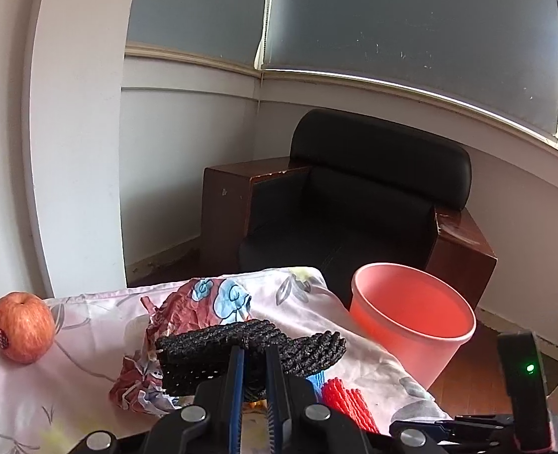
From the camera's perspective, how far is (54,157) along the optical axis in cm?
61.0

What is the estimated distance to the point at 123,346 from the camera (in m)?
0.305

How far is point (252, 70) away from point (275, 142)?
1.425ft

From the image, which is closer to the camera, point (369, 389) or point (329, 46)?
point (369, 389)

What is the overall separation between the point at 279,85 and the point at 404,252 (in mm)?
1058

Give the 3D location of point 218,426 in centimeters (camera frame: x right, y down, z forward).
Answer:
(-1.5, 5.2, 6.7)

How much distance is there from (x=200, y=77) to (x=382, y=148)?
828 millimetres

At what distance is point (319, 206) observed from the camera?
4.181 ft

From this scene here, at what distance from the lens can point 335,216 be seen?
1250 millimetres

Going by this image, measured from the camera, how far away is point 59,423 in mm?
187

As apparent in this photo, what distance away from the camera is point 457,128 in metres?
1.166

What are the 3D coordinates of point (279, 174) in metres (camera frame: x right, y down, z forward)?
(0.001, -0.184, 1.061)

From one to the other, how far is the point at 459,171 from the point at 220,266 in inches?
40.06

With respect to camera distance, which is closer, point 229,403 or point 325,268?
point 229,403

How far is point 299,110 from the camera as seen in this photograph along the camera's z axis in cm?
156.7

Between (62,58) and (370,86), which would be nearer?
(62,58)

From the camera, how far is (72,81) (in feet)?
1.918
